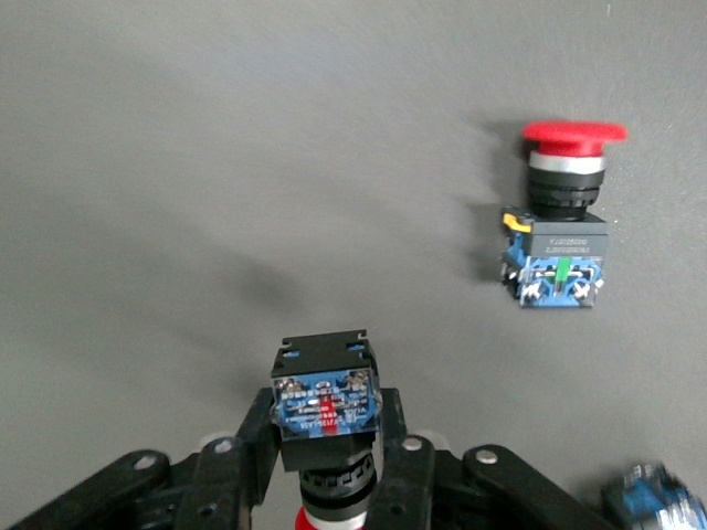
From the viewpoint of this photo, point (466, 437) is 9.4 in away.
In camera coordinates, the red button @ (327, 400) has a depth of 5.4 in.
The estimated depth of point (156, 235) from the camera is 8.0 in.
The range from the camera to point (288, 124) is 7.4 in.
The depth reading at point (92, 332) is 8.6 in.
